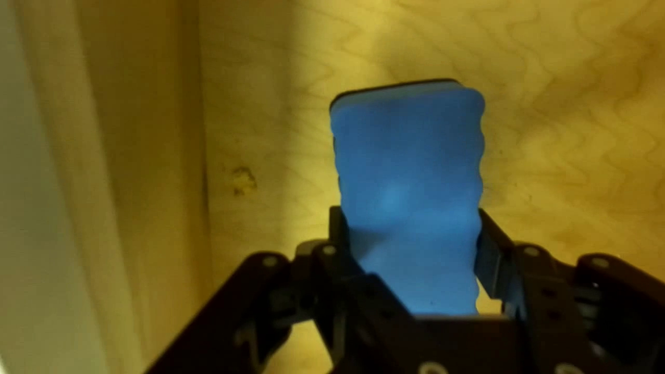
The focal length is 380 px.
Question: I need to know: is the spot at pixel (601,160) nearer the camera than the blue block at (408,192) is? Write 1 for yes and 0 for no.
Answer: 0

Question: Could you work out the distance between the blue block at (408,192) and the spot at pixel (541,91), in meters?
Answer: 0.108 meters

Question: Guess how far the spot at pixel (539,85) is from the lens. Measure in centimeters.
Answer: 19.6 centimeters

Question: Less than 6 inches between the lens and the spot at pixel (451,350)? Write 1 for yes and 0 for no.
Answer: 1

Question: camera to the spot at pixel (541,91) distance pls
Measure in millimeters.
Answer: 198 millimeters

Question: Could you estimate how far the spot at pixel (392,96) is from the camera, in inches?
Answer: 5.5 inches

